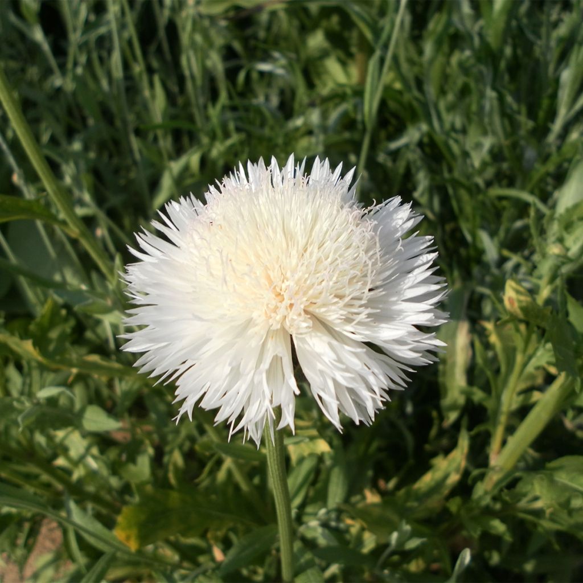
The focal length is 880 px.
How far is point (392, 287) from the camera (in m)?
0.179
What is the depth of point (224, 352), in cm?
16.8
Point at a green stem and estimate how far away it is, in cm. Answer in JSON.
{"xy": [531, 427], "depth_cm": 20.9}
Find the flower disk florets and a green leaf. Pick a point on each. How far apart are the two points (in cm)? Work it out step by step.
Flower disk florets: pixel (282, 296), depth: about 17.4 cm
Green leaf: pixel (172, 516), depth: about 20.8 cm
Gap in the image plane: about 5.8 cm
Depth gap = 20.8 - 17.4 = 3.4 cm
Total distance = sqrt(gap in the image plane^2 + depth gap^2) = sqrt(5.8^2 + 3.4^2) = 6.7 cm
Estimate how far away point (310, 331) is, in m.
0.170
